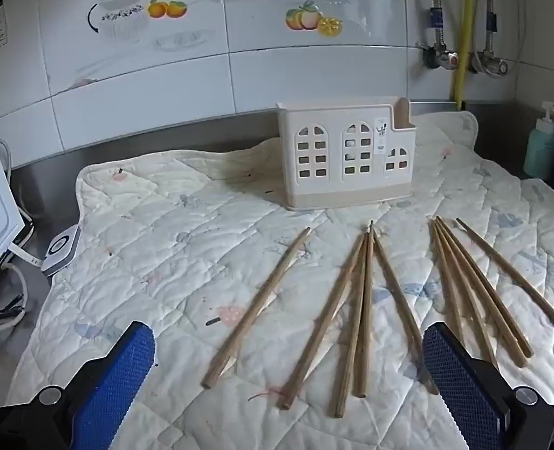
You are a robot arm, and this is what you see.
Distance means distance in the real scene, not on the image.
How far is the spot at pixel [76, 133] located from the spot at pixel [525, 106]?
95.2 centimetres
Find the depth of the spot at pixel [203, 152].
52.8 centimetres
How far away from the viewer does the spot at pixel [411, 411] sit?
19.7 centimetres
What is the direct line distance between the spot at pixel [203, 152] and the spot at pixel [310, 47]?
25.9 centimetres
